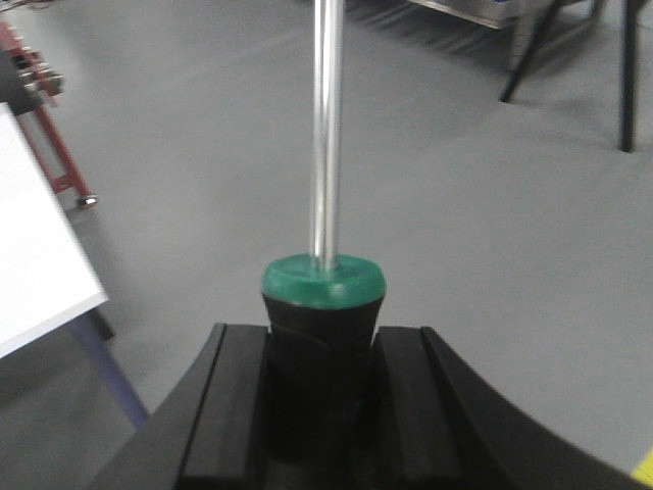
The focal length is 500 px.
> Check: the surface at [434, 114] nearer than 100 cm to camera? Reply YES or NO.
NO
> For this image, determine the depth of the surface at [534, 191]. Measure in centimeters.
178.8 cm
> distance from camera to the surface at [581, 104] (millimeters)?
2130 mm
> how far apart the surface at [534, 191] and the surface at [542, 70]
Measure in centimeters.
86.7 cm
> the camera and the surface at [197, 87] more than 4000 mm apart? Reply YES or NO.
NO
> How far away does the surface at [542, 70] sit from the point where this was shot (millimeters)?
2353 mm
